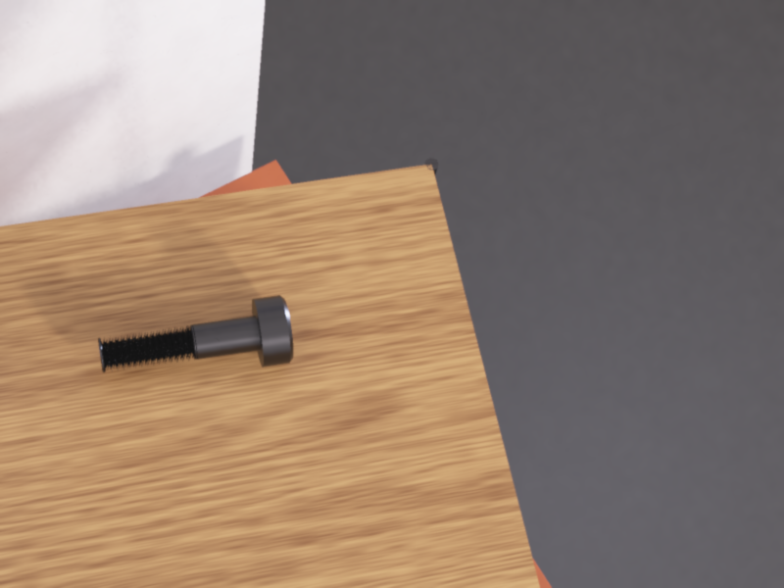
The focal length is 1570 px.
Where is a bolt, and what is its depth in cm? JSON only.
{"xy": [212, 339], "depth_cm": 84.7}
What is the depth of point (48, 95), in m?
1.327
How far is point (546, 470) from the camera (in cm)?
221.5
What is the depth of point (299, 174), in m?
2.352
